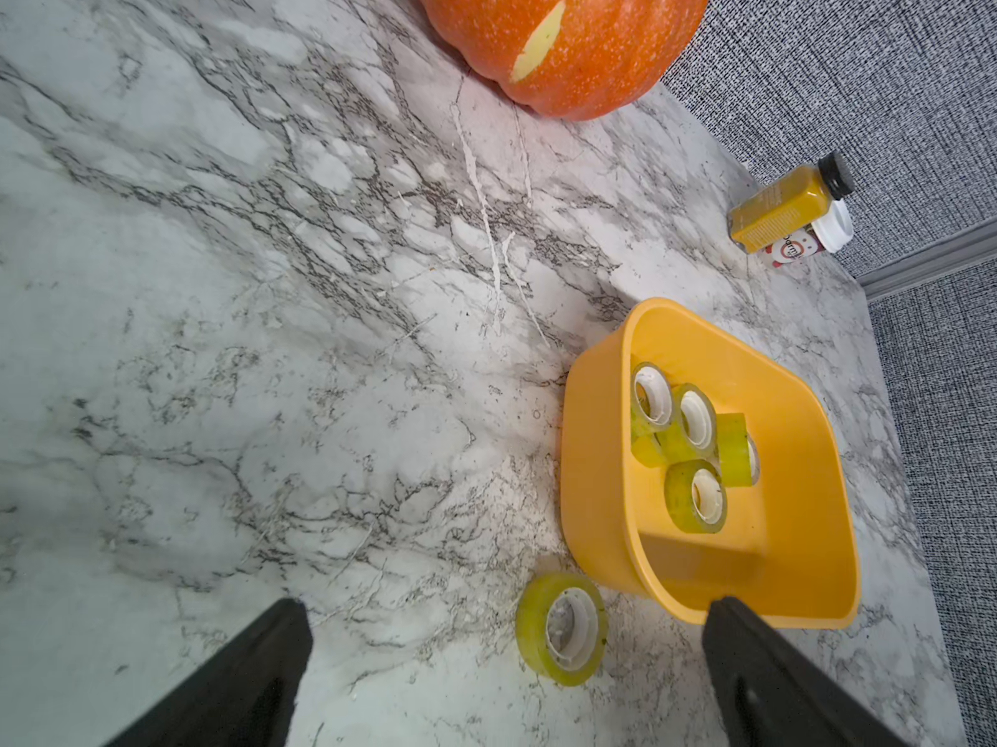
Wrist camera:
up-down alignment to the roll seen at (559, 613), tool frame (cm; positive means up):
-11.5
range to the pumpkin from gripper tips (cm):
27.6
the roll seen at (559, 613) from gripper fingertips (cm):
14.6
